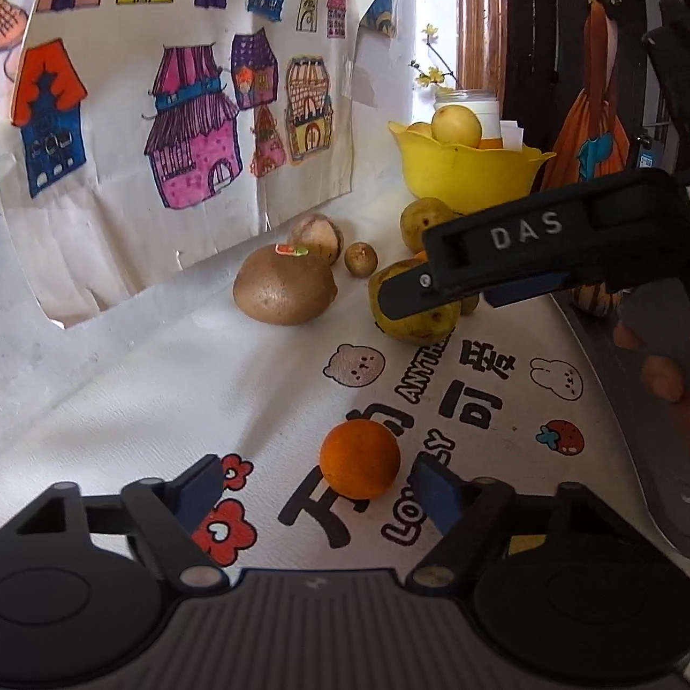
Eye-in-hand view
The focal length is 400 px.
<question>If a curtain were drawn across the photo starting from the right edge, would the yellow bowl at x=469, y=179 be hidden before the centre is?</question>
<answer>yes</answer>
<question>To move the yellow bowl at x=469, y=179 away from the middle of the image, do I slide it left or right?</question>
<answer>right</answer>
